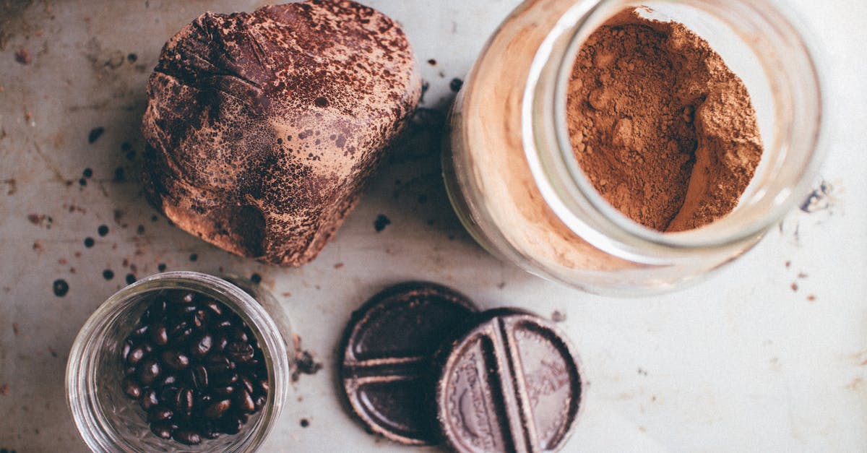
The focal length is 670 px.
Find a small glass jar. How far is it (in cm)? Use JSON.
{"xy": [108, 374], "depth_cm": 22.9}
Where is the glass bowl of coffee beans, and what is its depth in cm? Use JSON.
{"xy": [180, 367], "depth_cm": 21.8}
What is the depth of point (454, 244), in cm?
25.6
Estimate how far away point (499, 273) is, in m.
0.258
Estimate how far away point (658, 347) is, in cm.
26.2
